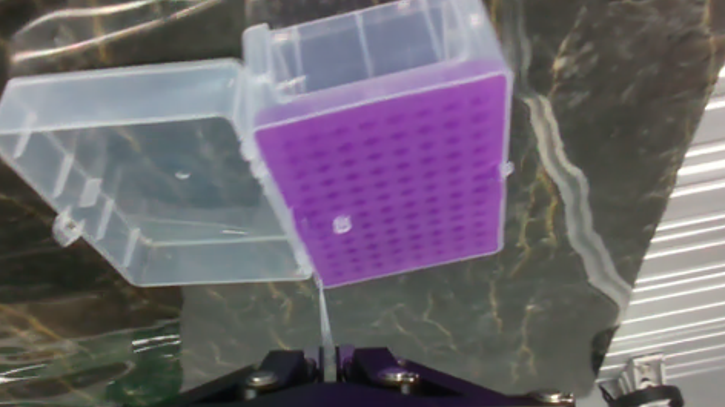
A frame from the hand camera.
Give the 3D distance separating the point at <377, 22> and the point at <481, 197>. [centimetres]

8.0 centimetres

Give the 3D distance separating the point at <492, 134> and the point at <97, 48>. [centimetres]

13.6 centimetres

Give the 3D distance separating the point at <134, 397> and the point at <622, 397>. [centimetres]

44.2 centimetres

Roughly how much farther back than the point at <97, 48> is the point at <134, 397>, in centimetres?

29.2 centimetres

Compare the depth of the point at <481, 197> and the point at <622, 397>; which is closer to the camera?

the point at <481, 197>

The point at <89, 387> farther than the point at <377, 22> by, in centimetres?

26.2 centimetres

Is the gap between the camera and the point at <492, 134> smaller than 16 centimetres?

no

